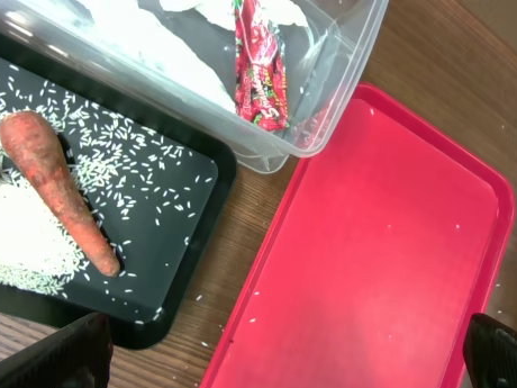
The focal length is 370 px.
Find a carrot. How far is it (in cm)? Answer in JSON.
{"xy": [28, 138], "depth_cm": 27.0}
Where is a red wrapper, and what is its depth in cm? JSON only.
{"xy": [261, 91], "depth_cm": 35.5}
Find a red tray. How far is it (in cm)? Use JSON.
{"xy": [371, 280], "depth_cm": 41.2}
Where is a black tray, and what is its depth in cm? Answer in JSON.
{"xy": [41, 308], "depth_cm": 29.2}
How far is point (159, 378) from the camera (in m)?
0.333
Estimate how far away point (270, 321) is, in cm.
37.0
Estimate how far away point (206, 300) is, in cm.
35.0
